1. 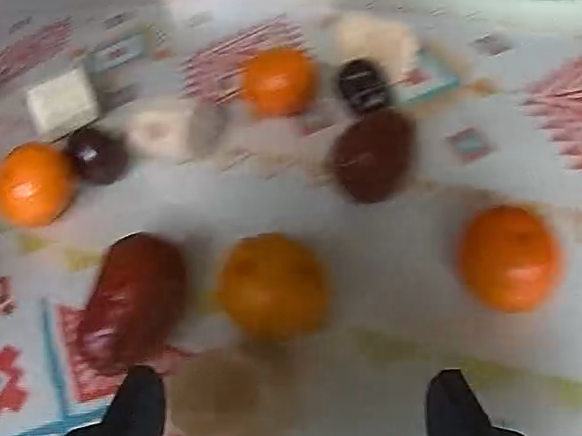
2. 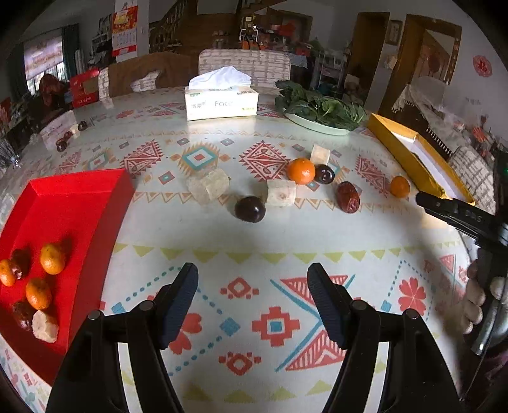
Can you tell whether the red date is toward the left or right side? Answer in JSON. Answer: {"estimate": "right"}
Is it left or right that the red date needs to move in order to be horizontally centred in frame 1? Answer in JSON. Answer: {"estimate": "right"}
